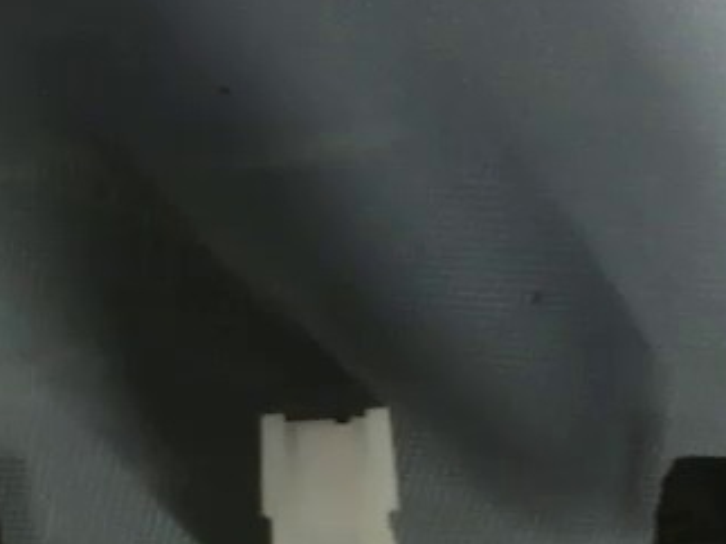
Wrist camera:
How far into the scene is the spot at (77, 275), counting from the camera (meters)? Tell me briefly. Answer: The camera depth at the spot at (77, 275) is 0.114 m.
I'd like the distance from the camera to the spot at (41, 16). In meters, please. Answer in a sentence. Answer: In camera coordinates, the spot at (41, 16) has a depth of 0.103 m.
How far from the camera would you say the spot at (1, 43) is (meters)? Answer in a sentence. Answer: Measured from the camera, the spot at (1, 43) is 0.103 m away.
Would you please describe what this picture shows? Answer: A dim, blurry grey surface with broad dark shadows and a couple of small dark specks is seen from above, with a pale notched part at the bottom edge and a black shape in the lower right corner.
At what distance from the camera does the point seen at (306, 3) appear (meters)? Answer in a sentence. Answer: From where the picture was taken, the point seen at (306, 3) is about 0.103 m away.
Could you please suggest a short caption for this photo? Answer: Pale gripper part above a shadowed grey surface
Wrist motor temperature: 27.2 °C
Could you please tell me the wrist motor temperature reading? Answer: 27.2 °C
